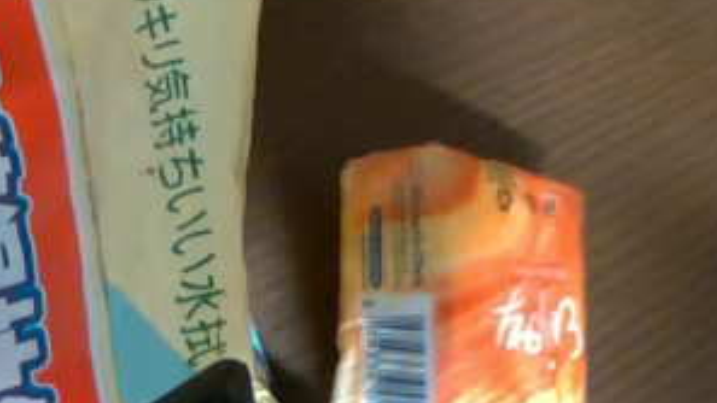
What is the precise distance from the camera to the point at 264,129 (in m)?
0.173

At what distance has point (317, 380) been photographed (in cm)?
17.5

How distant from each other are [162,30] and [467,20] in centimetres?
7.9

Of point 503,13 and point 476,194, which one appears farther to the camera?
point 503,13

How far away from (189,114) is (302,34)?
0.052 metres

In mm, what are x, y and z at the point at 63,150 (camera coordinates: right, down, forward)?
(-45, -8, 134)

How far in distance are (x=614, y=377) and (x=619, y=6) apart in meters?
0.096

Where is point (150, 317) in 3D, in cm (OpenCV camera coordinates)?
(-3.0, 1.7, 12.9)

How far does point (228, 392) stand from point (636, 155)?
13.2 cm

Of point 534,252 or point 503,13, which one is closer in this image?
point 534,252

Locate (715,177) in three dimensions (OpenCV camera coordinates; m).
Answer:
(0.098, -0.006, 0.202)

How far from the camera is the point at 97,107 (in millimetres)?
134

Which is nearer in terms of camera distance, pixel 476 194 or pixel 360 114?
pixel 476 194

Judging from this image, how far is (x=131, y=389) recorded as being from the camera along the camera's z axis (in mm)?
129

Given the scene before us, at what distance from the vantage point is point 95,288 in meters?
0.131

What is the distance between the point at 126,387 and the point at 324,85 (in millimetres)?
76

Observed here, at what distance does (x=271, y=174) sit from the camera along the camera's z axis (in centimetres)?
17.3

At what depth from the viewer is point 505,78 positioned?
0.187 metres

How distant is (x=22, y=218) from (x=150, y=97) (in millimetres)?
26

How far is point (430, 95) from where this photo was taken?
0.183 metres

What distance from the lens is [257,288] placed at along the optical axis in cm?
17.2
